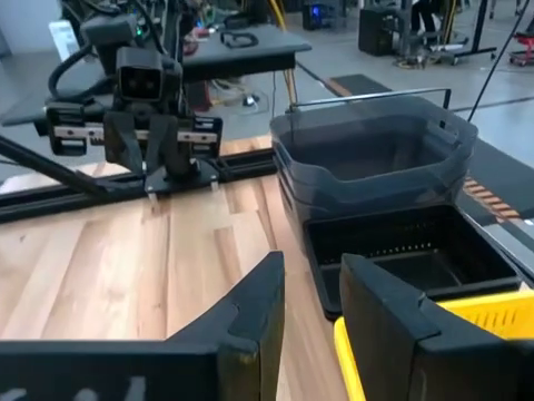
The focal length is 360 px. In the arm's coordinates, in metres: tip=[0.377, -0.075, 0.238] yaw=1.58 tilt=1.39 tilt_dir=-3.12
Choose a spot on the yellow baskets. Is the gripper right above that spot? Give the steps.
Yellow baskets: pixel (496, 318)
Spot straight below the gripper: below the picture
Gap right in the picture ≈ 0.136 m
Gap up in the picture ≈ 0.097 m
Picture right, in the arm's axes = (cos(yaw), sin(yaw)) = (cos(1.58), sin(1.58)) = (-0.009, 1.000)
Picture up, in the arm's axes = (-sin(yaw), cos(yaw)) = (-1.000, -0.009)
Move = gap right × picture right + gap up × picture up = 0.136 × (-0.009, 1.000) + 0.097 × (-1.000, -0.009) = (-0.098, 0.135) m
Goal = tip + move = (0.377, -0.075) + (-0.098, 0.135) = (0.279, 0.060) m
Length of the move = √((-0.098)² + 0.135²) = 0.167 m
Lined up (within 0.02 m)? 0.167 ≥ 0.02, so no
